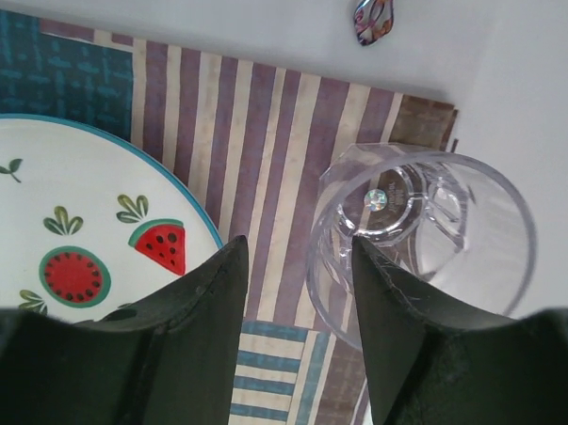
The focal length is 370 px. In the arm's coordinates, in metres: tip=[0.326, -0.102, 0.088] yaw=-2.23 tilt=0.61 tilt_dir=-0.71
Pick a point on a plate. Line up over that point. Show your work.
Plate: at (101, 227)
Where the gripper would land: (296, 200)
Gap right in the image ≈ -0.113 m
Gap up in the image ≈ -0.013 m
Image right, in the arm's axes = (cos(yaw), sin(yaw)) = (cos(-2.23), sin(-2.23)) = (-0.612, -0.790)
Image up, in the arm's axes = (-sin(yaw), cos(yaw)) = (0.790, -0.612)
Move = gap right * image right + gap up * image up = -0.113 * (-0.612, -0.790) + (-0.013) * (0.790, -0.612) = (0.059, 0.097) m
New position = tip + move = (0.326, -0.102) + (0.059, 0.097) = (0.385, -0.005) m
Distance to move = sqrt(0.059^2 + 0.097^2) = 0.114 m
Lined up before the move (within 0.02 m)? 0.114 >= 0.02, so no
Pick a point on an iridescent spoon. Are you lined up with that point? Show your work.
Iridescent spoon: at (373, 15)
Where the gripper would land: (296, 200)
Gap right in the image ≈ 0.041 m
Gap up in the image ≈ 0.099 m
Image right, in the arm's axes = (cos(yaw), sin(yaw)) = (cos(-2.23), sin(-2.23)) = (-0.612, -0.790)
Image up, in the arm's axes = (-sin(yaw), cos(yaw)) = (0.790, -0.612)
Move = gap right * image right + gap up * image up = 0.041 * (-0.612, -0.790) + 0.099 * (0.790, -0.612) = (0.053, -0.093) m
New position = tip + move = (0.326, -0.102) + (0.053, -0.093) = (0.379, -0.195) m
Distance to move = sqrt(0.053^2 + (-0.093)^2) = 0.107 m
Lined up (within 0.02 m)? 0.107 >= 0.02, so no
